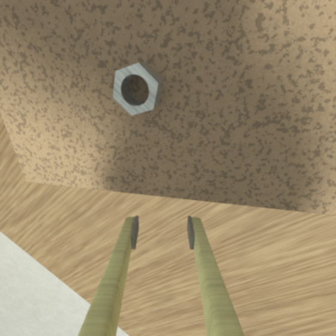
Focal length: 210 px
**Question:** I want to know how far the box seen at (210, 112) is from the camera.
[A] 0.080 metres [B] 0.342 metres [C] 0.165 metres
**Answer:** [A]

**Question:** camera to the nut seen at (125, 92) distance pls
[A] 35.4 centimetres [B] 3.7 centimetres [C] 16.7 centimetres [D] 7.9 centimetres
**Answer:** [D]

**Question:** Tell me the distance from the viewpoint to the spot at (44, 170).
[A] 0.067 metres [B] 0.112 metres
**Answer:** [B]

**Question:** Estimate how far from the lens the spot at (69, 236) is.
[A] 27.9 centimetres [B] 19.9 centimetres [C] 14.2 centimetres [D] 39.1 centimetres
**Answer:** [A]

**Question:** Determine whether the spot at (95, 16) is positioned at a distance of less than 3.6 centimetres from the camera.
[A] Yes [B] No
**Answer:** [B]

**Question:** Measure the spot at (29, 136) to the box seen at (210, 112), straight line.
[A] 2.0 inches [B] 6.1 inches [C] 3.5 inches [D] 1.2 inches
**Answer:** [C]

